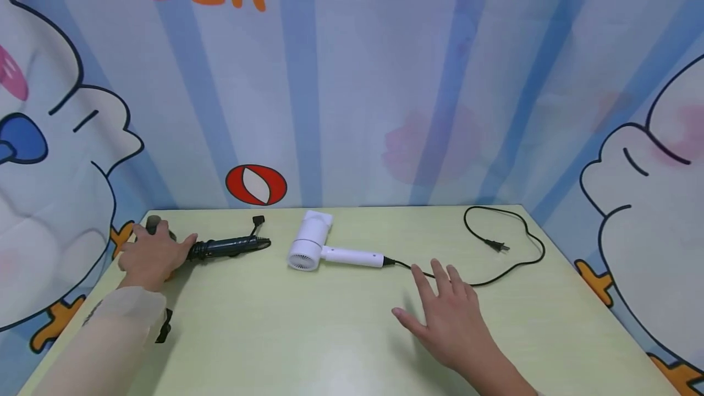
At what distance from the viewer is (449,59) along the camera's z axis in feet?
1.674

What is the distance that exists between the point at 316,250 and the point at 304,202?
0.644ft

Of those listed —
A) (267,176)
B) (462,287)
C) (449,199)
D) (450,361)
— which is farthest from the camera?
(449,199)

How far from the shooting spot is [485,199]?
798mm

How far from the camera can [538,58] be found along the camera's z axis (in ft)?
1.766

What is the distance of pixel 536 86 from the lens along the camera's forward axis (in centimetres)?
57.4

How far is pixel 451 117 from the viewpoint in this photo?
1.943ft

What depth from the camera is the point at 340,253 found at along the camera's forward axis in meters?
0.589

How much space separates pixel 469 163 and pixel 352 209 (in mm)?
318

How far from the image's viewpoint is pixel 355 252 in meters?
0.594

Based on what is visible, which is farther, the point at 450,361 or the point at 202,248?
the point at 202,248

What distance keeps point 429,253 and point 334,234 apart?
0.723ft

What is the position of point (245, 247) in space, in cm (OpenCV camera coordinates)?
(-23.0, 11.6, 60.8)

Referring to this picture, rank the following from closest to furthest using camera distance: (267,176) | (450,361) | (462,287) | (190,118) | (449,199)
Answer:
(450,361) → (462,287) → (190,118) → (267,176) → (449,199)

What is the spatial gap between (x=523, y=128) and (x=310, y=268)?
1.872 feet

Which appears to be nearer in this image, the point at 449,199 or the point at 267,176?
the point at 267,176

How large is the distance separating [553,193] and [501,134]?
0.221 m

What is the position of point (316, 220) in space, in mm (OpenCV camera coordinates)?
(-82, 54, 633)

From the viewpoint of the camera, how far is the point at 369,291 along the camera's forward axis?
557mm

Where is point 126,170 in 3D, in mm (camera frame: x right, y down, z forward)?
(-492, -68, 618)

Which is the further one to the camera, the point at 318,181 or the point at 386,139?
the point at 318,181

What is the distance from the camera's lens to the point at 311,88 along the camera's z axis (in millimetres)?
531

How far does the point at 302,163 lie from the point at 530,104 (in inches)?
19.99
